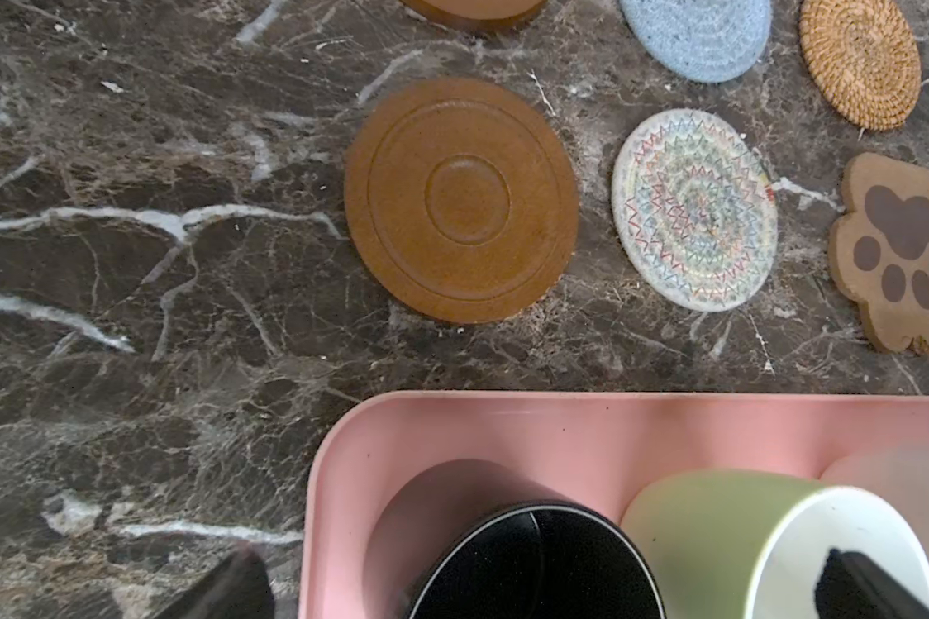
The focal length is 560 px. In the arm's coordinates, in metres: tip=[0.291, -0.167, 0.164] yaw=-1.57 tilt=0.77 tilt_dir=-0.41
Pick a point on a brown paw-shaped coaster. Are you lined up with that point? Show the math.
Brown paw-shaped coaster: pixel (897, 262)
Spot straight below the gripper: (464, 521)
Gap right in the image: about 0.294 m
Gap up in the image: about 0.112 m
Image right, in the arm's axes = (cos(yaw), sin(yaw)) = (cos(-1.57), sin(-1.57)) = (0.001, -1.000)
Image up, in the arm's axes = (-sin(yaw), cos(yaw)) = (1.000, 0.001)
Move = gap right * image right + gap up * image up = 0.294 * (0.001, -1.000) + 0.112 * (1.000, 0.001) = (0.112, -0.294) m
Goal = tip + move = (0.291, -0.167) + (0.112, -0.294) = (0.403, -0.461) m
Length of the move = sqrt(0.112^2 + (-0.294)^2) = 0.315 m
Lined up (within 0.02 m)? 0.315 >= 0.02, so no
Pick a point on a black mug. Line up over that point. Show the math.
Black mug: pixel (512, 592)
Spot straight below the gripper: (464, 521)
Gap right in the image: about 0.042 m
Gap up in the image: about -0.042 m
Image right, in the arm's axes = (cos(yaw), sin(yaw)) = (cos(-1.57), sin(-1.57)) = (0.001, -1.000)
Image up, in the arm's axes = (-sin(yaw), cos(yaw)) = (1.000, 0.001)
Move = gap right * image right + gap up * image up = 0.042 * (0.001, -1.000) + (-0.042) * (1.000, 0.001) = (-0.042, -0.042) m
Goal = tip + move = (0.291, -0.167) + (-0.042, -0.042) = (0.249, -0.209) m
Length of the move = sqrt((-0.042)^2 + (-0.042)^2) = 0.059 m
Lined up to begin with (within 0.02 m)? 0.059 >= 0.02, so no
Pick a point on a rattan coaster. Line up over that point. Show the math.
Rattan coaster: pixel (859, 45)
Spot straight below the gripper: (464, 521)
Gap right in the image: about 0.281 m
Gap up in the image: about 0.252 m
Image right, in the arm's axes = (cos(yaw), sin(yaw)) = (cos(-1.57), sin(-1.57)) = (0.001, -1.000)
Image up, in the arm's axes = (-sin(yaw), cos(yaw)) = (1.000, 0.001)
Move = gap right * image right + gap up * image up = 0.281 * (0.001, -1.000) + 0.252 * (1.000, 0.001) = (0.252, -0.281) m
Goal = tip + move = (0.291, -0.167) + (0.252, -0.281) = (0.543, -0.448) m
Length of the move = sqrt(0.252^2 + (-0.281)^2) = 0.377 m
Lined up to begin with (within 0.02 m)? 0.377 >= 0.02, so no
